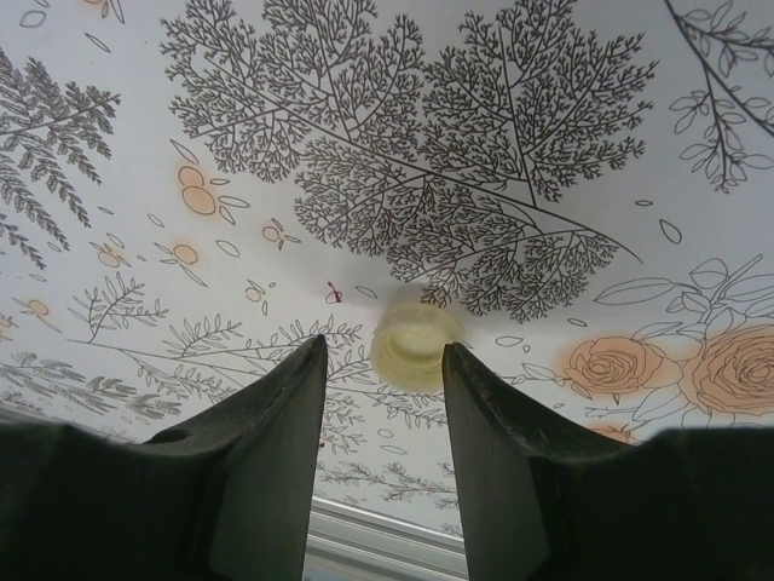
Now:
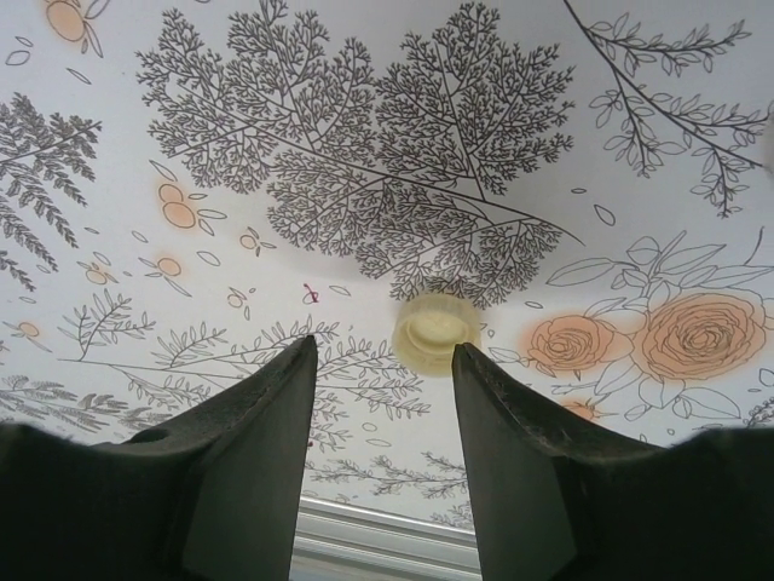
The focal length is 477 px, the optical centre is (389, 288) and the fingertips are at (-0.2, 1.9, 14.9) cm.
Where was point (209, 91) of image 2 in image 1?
[239, 67]
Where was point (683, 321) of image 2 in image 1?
[744, 352]
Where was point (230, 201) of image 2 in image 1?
[254, 189]
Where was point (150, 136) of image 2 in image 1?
[172, 113]
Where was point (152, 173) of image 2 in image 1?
[173, 154]
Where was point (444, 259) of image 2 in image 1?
[483, 267]
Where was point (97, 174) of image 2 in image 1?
[113, 152]
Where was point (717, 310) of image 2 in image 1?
out of view
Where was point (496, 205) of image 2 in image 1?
[548, 212]
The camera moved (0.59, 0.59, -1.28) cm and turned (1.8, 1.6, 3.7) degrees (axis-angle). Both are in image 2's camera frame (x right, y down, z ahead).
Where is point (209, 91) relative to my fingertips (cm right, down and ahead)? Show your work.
Match in image 1: (239, 67)
Lens distortion: small
Without the rotation = (239, 67) rotated by (-1.8, -1.6, -3.7) degrees = (213, 93)
Shift in x = 213 − 209 = 4 px, too small to triangulate
Depth by eye ≈ 13.4 cm
Right of the camera = (x − centre x) × depth ÷ focal length = (209 − 389) × 13.4 ÷ 477 = -5.1 cm
Down from the camera = (y − centre y) × depth ÷ focal length = (91 − 288) × 13.4 ÷ 477 = -5.5 cm
Offset = (right, down, depth) − fingertips = (-5.1, -5.5, 13.4) − (-0.2, 1.9, 14.9) = (-4.9, -7.4, -1.5) cm
Is that point where the fingertips would close? no
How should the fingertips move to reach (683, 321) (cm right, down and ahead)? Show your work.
Match in image 1: (744, 352)
Lens distortion: small
Without the rotation = (744, 352) rotated by (-1.8, -1.6, -3.7) degrees = (729, 344)
Shift in x = 729 − 683 = 46 px
Pixels from centre = 729 − 389 = 340 px
Depth = (focal length × move right − pixels from centre × move ahead) ÷ shift = (477 × 0.59 − 340 × (-1.28)) ÷ 46 = (281.43 − (-435.2)) ÷ 46 = 716.63 ÷ 46 = 15.6 cm
Right of the camera = (x − centre x) × depth ÷ focal length = (683 − 389) × 15.6 ÷ 477 = 9.6 cm
Down from the camera = (y − centre y) × depth ÷ focal length = (321 − 288) × 15.6 ÷ 477 = 1.1 cm
Offset = (right, down, depth) − fingertips = (9.6, 1.1, 15.6) − (-0.2, 1.9, 14.9) = (9.8, -0.8, 0.7) cm
Is that point where the fingertips would close? no
